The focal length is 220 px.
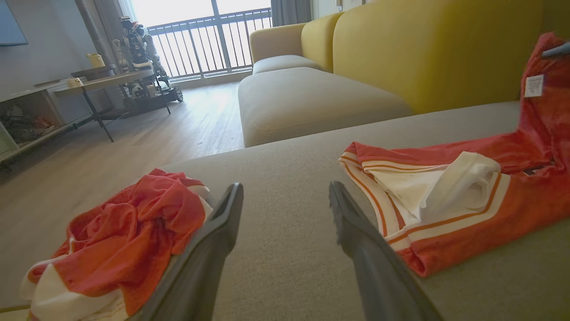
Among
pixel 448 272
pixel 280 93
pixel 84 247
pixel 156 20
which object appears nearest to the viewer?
pixel 448 272

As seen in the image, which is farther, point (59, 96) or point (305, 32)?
point (305, 32)

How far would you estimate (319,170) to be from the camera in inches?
13.20

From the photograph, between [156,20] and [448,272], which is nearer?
[448,272]

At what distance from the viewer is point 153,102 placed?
2.562 m

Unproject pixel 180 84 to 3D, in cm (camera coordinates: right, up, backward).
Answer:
(-174.2, 141.9, -358.0)

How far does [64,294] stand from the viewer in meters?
0.186

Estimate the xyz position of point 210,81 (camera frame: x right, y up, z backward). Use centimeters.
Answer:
(-124.7, 149.7, -364.1)

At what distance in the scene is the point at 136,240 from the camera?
0.720ft

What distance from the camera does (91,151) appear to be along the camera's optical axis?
5.499 feet

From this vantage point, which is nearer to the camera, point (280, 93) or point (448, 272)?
point (448, 272)

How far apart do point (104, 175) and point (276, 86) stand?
45.84 inches

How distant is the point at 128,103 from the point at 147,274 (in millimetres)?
3044

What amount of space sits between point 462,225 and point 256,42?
298.2 centimetres

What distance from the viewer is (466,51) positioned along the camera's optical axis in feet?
1.967

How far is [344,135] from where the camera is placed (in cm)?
44.5

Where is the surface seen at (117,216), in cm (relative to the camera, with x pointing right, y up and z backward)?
(-19.9, -5.5, -25.3)

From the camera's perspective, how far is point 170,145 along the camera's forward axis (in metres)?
1.556

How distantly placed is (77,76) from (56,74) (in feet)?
0.757

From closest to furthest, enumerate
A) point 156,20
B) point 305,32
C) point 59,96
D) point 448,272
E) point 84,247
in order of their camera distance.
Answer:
point 448,272 < point 84,247 < point 59,96 < point 305,32 < point 156,20

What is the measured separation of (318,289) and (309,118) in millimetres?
556

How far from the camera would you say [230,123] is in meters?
1.817

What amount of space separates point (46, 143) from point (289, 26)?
286.2cm
